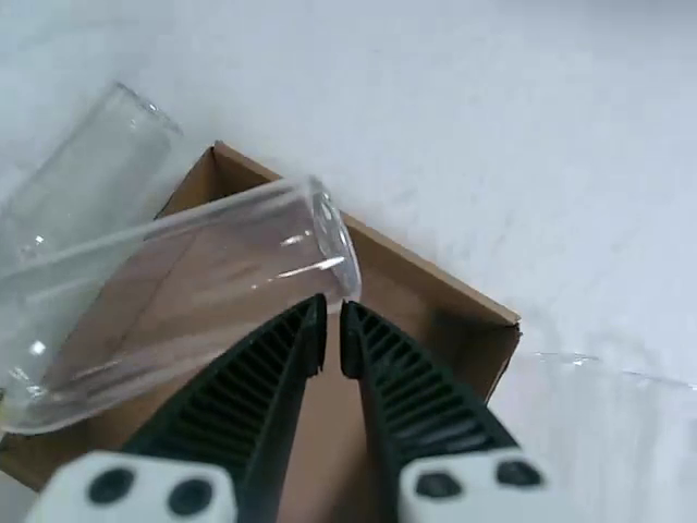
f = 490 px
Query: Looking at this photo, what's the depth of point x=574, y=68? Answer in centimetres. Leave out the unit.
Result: 31.2
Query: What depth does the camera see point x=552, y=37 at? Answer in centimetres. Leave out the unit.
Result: 31.6
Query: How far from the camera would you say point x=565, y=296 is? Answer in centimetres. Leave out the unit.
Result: 27.3
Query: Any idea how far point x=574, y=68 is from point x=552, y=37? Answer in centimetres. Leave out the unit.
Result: 2.5
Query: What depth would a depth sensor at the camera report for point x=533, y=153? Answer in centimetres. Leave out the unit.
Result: 29.4
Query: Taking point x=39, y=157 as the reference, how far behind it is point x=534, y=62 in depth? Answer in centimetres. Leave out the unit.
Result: 4.6
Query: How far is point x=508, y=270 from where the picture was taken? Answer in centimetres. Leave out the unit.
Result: 27.4
